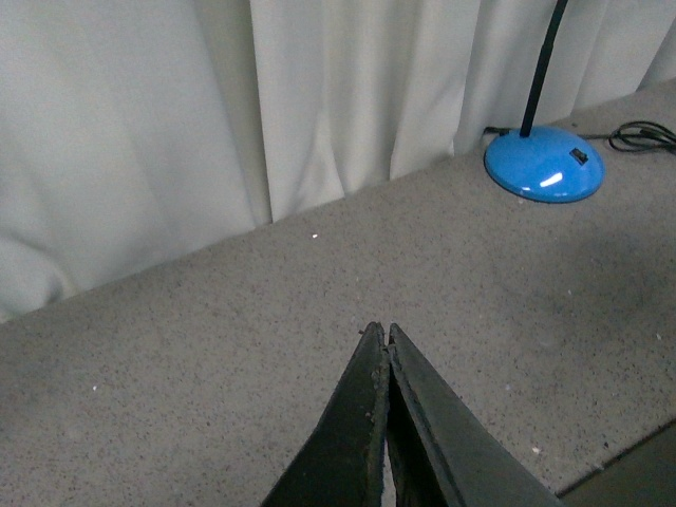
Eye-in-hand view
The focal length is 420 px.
Distance of pixel (x=468, y=173) from the lens? (in meters) Answer in a sentence.
=> From the viewpoint of this photo, pixel (x=468, y=173) is 0.540 metres away.
How far is pixel (x=473, y=451) from where the picture was taken? (in meters) Answer in a sentence.
=> Measured from the camera, pixel (x=473, y=451) is 0.062 metres away.
For this image, determine the depth of pixel (x=586, y=156). (in meters) Answer in a sentence.
=> Pixel (x=586, y=156) lies at roughly 0.499 metres from the camera.
Range to pixel (x=608, y=356)? (in meters) Answer in a sentence.
=> From where the picture was taken, pixel (x=608, y=356) is about 0.361 metres away.
